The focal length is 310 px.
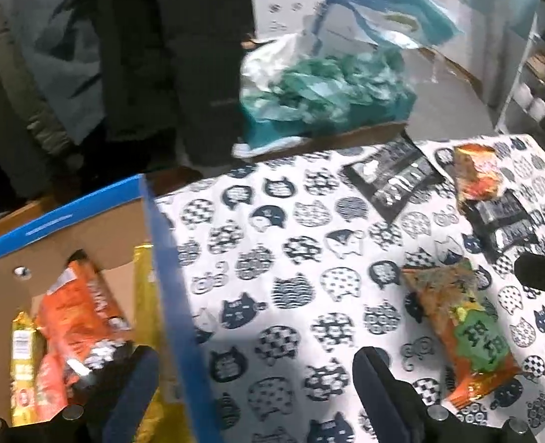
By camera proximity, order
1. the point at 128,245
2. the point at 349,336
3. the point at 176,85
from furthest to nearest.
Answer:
1. the point at 176,85
2. the point at 128,245
3. the point at 349,336

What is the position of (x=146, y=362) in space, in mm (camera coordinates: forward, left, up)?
(88, 42, -46)

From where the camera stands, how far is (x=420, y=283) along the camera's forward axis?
27.9 cm

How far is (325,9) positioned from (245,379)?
546mm

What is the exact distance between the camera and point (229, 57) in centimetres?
39.7

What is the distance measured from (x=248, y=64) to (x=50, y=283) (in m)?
0.48

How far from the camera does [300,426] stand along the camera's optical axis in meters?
0.21

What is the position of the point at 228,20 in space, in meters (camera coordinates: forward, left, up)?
(0.368, 0.056, 0.290)

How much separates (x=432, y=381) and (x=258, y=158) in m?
0.41

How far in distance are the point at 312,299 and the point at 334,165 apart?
18.1 cm

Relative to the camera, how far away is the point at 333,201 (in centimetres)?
36.0

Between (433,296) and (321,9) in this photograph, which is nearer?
(433,296)

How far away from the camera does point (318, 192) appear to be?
1.192 feet

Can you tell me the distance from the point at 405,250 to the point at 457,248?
0.08m

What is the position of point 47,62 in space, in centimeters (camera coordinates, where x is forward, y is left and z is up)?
(35.3, 35.2, 28.0)

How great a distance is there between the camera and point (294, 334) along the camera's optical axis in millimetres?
255

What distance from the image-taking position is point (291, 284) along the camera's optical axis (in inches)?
11.14

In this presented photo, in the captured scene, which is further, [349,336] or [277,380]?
[349,336]

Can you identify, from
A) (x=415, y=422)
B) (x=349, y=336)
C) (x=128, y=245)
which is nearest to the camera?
(x=415, y=422)

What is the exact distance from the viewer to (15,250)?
9.72 inches

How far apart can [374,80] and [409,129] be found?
0.72 meters

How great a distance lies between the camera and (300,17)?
620 millimetres

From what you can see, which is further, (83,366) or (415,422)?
(83,366)
